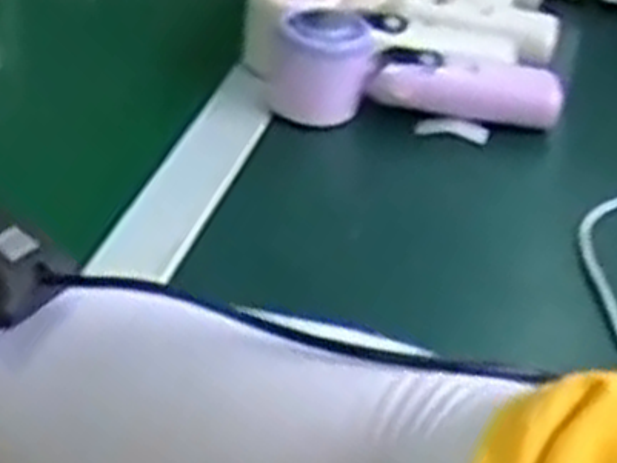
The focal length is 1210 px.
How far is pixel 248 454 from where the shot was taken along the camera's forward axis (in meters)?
0.319

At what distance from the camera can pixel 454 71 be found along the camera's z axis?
70.2cm

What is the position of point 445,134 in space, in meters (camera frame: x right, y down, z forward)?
(0.078, -0.056, 0.706)

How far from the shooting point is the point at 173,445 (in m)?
0.328

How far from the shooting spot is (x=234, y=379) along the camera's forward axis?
1.030 feet

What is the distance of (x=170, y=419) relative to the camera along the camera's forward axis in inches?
12.82

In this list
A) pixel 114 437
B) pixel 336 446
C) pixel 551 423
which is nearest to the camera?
pixel 551 423

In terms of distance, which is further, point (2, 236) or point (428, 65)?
point (428, 65)

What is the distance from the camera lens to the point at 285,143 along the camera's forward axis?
2.319ft

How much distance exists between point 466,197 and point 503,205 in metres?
0.021

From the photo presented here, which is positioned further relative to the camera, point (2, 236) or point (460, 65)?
point (460, 65)

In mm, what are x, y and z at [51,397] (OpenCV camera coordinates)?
(-72, 47, 341)

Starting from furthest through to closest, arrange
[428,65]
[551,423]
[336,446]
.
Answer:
[428,65] > [336,446] > [551,423]

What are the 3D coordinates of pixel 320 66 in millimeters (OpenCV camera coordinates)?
(7, -94, 690)

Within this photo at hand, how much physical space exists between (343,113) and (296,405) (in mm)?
415

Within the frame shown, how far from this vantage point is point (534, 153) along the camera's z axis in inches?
28.00

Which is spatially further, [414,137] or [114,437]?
[414,137]

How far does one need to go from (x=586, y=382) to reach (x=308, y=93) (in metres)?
0.448

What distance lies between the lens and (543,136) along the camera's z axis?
71.4cm

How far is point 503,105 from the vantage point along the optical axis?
0.708 metres

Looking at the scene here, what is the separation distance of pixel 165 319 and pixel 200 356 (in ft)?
0.045

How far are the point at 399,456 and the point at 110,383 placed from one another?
0.274 feet

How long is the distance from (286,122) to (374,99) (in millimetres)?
52
